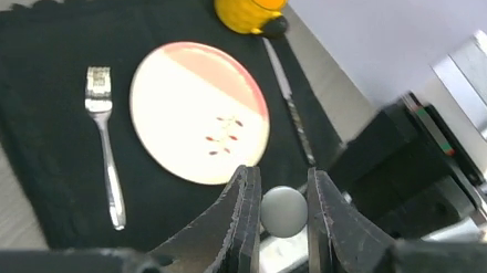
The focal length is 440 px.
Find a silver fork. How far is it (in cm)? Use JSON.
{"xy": [99, 97], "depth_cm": 52.9}
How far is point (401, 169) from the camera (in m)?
0.245
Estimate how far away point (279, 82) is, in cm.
72.8
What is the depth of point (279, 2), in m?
0.672
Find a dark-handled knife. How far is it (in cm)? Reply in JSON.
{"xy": [283, 83], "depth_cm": 73.3}
